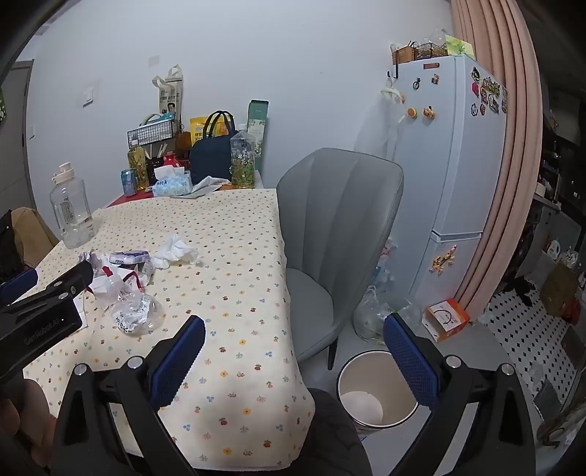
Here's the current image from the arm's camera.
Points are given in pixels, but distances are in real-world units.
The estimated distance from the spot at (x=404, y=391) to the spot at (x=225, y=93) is 143.3 centimetres.
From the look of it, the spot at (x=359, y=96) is 98.5 centimetres from the camera.
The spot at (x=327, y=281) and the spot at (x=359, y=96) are 101.2 centimetres apart.
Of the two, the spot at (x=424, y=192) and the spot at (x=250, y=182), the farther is the spot at (x=424, y=192).
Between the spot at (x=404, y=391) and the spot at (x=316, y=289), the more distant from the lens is the spot at (x=316, y=289).
